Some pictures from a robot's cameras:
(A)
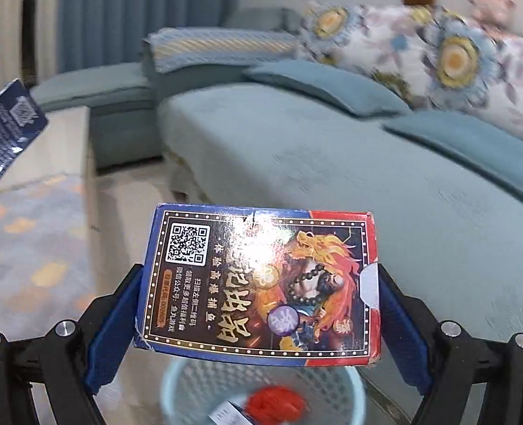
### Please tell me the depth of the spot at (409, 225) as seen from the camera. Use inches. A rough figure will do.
15 in

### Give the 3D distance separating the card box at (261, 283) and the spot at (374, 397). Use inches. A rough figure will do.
17 in

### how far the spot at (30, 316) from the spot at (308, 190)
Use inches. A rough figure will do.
17 in

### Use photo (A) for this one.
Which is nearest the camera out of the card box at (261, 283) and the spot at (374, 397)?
the card box at (261, 283)

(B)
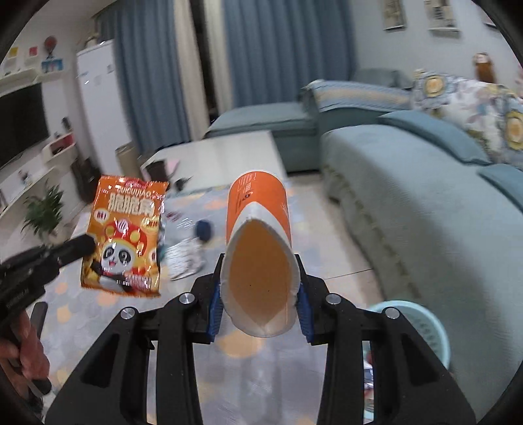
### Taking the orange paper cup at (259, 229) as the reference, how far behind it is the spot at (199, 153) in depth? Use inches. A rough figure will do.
32 in

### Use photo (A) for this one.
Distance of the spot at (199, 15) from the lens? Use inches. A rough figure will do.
77 in

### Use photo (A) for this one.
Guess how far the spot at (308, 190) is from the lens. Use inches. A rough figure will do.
18 in

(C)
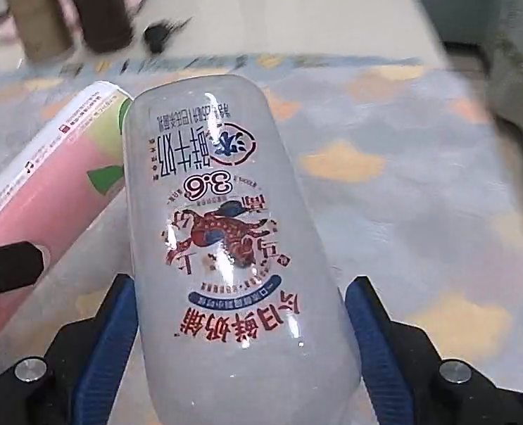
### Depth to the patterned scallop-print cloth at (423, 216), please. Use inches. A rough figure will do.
11 in

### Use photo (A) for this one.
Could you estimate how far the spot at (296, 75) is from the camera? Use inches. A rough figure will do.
36 in

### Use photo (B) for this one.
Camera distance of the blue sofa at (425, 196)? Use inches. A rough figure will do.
15 in

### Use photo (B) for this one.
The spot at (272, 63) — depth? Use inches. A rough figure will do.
69 in

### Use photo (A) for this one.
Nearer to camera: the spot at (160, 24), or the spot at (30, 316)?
the spot at (30, 316)

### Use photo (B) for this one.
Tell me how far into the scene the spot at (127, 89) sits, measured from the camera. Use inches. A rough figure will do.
67 in

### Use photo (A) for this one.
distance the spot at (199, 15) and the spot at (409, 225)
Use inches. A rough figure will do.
93 in

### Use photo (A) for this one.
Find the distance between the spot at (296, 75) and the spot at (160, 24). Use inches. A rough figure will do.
64 in

